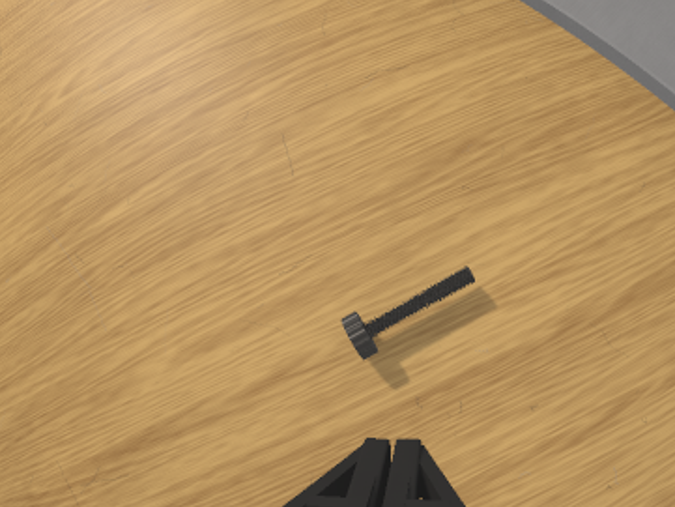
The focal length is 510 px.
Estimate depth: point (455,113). About 23.4 cm from the camera.
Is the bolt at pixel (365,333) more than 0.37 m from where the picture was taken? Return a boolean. false
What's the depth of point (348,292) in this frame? Somewhere near 22.2 cm.
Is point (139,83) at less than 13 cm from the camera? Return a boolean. false
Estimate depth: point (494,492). Around 19.0 cm.
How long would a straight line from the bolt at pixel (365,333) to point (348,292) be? Around 2.9 cm, point to point.
